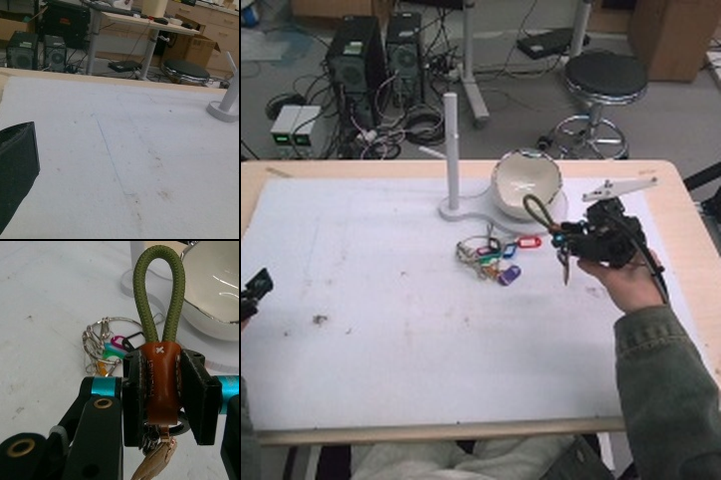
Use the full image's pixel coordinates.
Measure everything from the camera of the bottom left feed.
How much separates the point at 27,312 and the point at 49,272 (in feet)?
0.319

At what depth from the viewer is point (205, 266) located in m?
0.259

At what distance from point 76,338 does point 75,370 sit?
4.9 centimetres

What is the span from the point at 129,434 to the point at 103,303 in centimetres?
28.0

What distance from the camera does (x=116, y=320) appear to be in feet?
1.027

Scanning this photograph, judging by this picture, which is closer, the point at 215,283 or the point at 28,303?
the point at 215,283

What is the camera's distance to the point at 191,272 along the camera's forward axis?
253 millimetres

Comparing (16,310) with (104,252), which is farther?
(104,252)

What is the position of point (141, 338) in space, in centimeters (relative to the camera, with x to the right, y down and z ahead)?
(3.1, -2.9, 28.9)

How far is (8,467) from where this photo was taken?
0.052 metres

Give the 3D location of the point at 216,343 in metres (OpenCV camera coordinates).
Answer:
(0.120, -0.022, 0.258)

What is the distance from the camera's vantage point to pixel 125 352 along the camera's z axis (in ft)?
0.876

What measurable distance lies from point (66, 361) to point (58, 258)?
23.3 cm

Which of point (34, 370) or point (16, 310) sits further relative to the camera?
point (16, 310)

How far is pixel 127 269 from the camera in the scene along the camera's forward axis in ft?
1.226

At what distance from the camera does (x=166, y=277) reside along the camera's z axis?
0.334 meters

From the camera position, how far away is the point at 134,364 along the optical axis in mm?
93
